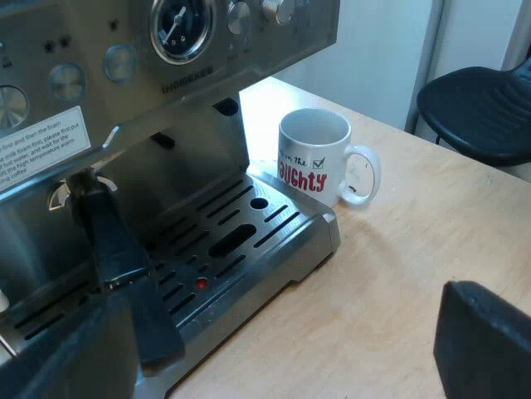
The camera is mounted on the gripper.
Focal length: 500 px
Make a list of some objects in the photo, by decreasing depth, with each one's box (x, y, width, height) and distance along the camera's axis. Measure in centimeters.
1. black chair: [417, 58, 114, 108]; 113.3 cm
2. white mug: [278, 108, 104, 99]; 52.1 cm
3. silver espresso machine: [0, 0, 339, 399]; 46.8 cm

